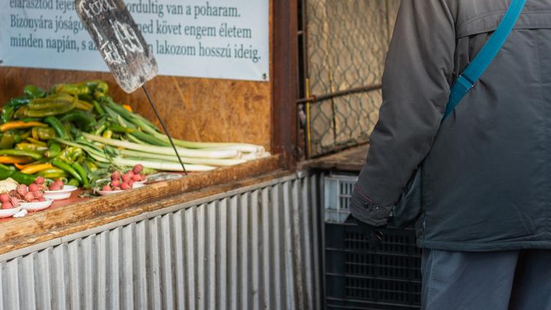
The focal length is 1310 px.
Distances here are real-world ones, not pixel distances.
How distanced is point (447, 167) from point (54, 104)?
2163 mm

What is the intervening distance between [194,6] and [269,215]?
971 mm

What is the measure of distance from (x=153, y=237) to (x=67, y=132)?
0.79 m

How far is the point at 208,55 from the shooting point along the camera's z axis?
5766 millimetres

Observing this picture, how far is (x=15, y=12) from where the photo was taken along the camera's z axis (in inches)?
244

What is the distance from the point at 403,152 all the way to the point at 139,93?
7.38 ft

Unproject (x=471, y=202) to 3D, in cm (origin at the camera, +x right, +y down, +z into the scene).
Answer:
(62, 15, 416)

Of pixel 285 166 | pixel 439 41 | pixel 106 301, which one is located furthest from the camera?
pixel 285 166

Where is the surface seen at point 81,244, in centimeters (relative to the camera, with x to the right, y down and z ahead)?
(-70, 32, 475)

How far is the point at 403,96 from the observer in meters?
4.12

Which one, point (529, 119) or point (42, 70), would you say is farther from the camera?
point (42, 70)

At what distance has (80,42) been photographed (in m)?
6.06

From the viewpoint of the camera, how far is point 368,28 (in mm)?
6397

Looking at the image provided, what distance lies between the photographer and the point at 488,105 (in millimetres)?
4123

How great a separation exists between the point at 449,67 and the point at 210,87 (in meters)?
1.87

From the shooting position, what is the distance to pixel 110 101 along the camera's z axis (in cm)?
586

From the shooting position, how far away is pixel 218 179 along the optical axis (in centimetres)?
551

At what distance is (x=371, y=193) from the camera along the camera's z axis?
4267 millimetres

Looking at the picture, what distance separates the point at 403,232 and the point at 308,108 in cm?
71

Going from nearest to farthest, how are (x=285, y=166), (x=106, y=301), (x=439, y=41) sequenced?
(x=439, y=41) → (x=106, y=301) → (x=285, y=166)

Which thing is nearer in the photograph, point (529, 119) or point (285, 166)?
point (529, 119)

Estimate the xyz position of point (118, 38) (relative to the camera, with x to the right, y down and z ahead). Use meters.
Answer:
(-0.64, -0.47, 5.34)

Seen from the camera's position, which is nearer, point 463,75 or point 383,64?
point 463,75
